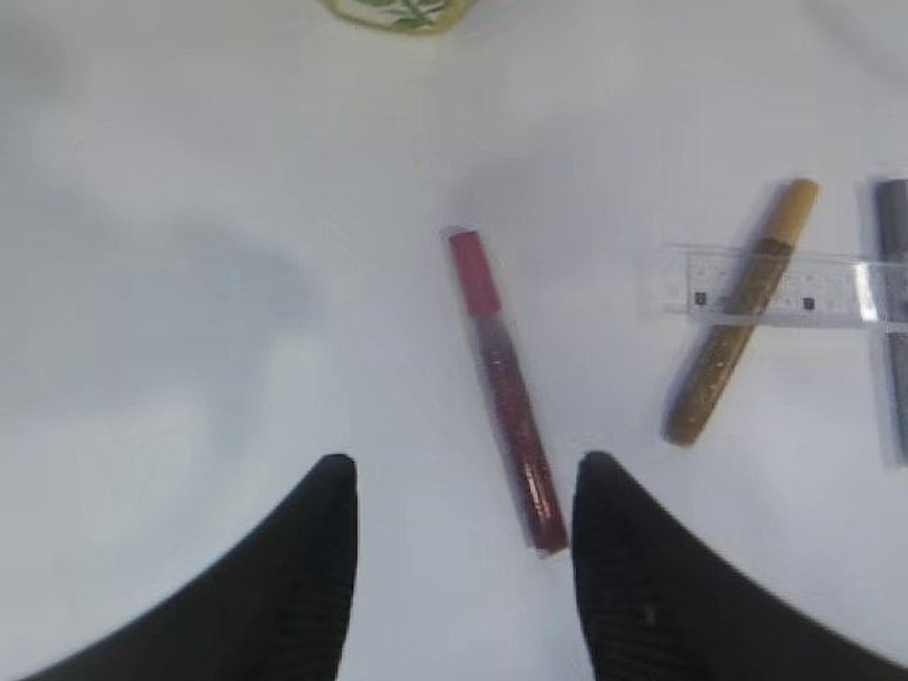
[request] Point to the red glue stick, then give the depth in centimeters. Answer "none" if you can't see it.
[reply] (507, 390), 26.7 cm
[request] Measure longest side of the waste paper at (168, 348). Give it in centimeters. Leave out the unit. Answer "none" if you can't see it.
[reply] none
